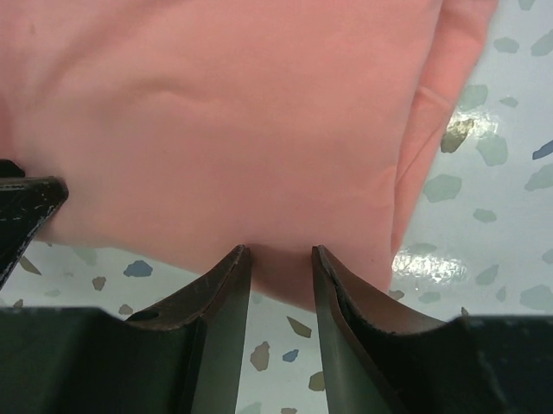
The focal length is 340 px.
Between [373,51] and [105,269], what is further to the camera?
[105,269]

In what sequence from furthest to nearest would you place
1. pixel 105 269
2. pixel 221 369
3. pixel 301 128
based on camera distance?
pixel 105 269 → pixel 301 128 → pixel 221 369

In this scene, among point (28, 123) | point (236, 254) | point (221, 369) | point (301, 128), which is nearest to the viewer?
point (221, 369)

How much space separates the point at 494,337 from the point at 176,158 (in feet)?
0.533

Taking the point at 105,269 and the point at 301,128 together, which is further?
the point at 105,269

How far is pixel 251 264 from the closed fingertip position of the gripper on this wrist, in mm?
25

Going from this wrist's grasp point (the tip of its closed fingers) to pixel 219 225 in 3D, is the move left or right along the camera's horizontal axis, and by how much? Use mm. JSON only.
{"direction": "left", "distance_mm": 31}

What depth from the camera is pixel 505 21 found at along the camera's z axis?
0.530 ft

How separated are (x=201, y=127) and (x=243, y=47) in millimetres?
42

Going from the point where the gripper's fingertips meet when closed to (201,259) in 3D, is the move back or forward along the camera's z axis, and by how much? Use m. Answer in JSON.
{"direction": "forward", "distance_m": 0.031}

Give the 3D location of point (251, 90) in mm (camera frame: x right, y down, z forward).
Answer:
(-15, -57, 160)

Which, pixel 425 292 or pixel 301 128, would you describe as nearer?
pixel 301 128

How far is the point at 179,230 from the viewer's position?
177 millimetres

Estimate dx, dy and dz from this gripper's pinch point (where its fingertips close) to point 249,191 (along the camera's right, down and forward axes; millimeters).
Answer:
(-15, -28, 19)

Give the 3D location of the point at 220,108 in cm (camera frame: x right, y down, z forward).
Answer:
(-3.0, -5.0, 16.4)

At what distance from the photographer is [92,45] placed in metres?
0.164

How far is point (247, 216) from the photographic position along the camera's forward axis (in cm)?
17.1

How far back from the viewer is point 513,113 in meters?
0.168

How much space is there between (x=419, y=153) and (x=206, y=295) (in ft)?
0.434

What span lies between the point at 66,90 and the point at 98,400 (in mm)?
183

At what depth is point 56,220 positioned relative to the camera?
18.5 cm

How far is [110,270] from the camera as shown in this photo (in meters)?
0.215

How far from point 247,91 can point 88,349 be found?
14.5 centimetres

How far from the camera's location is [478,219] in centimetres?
18.0

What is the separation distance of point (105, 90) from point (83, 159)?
0.127 ft

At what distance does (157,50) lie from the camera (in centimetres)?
16.1

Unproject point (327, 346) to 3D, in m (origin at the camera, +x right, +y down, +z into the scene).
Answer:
(0.013, 0.040, 0.101)
